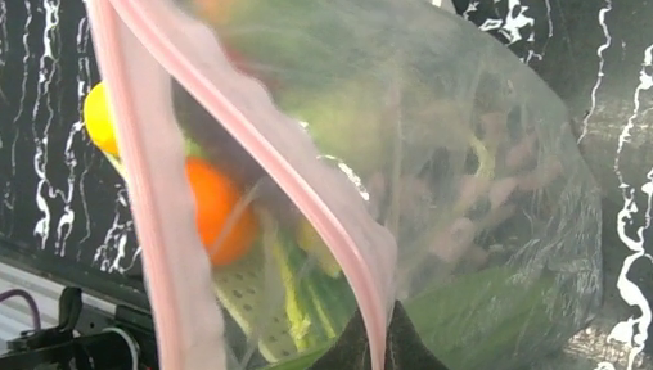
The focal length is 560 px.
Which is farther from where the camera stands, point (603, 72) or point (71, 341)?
point (71, 341)

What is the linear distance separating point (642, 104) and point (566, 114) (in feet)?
0.156

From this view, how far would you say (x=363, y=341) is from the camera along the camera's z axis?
10.9 cm

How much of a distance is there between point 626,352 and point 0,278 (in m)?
0.680

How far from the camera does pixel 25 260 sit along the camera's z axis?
2.209 feet

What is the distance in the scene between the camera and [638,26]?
0.353 meters

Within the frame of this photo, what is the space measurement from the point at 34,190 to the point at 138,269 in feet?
0.591

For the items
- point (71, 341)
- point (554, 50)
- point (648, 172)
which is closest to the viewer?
point (648, 172)

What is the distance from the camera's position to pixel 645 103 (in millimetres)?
347

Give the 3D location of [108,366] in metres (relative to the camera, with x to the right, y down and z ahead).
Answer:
(-0.201, 0.170, 0.526)

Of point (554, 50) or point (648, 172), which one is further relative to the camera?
point (554, 50)

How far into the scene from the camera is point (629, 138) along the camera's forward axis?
0.351 meters

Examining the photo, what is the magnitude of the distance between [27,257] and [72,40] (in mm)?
250

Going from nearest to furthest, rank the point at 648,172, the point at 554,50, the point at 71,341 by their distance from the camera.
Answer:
the point at 648,172, the point at 554,50, the point at 71,341

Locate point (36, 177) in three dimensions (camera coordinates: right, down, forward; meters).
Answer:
(-0.323, -0.006, 0.664)

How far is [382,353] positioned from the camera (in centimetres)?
10.3

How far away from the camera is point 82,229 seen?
622 millimetres

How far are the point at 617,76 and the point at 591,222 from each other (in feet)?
0.323

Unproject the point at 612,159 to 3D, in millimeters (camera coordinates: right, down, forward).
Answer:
(191, -17, 355)

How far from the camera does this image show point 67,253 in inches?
24.99

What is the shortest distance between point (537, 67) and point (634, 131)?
0.079 metres

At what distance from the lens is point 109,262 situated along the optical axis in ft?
1.968

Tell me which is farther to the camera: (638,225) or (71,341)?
(71,341)
